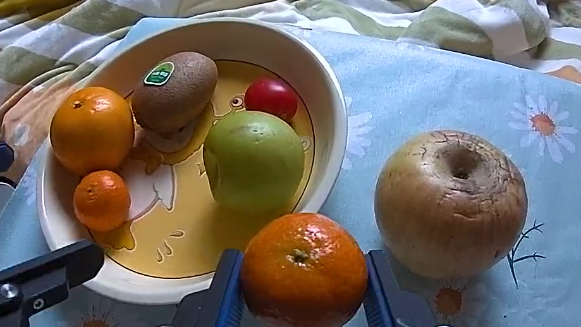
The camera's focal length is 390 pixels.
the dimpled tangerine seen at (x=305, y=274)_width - 4 cm
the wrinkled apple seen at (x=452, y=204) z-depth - 14 cm
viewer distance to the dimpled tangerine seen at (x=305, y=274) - 10 cm
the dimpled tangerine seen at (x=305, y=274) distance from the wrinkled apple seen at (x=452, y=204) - 7 cm
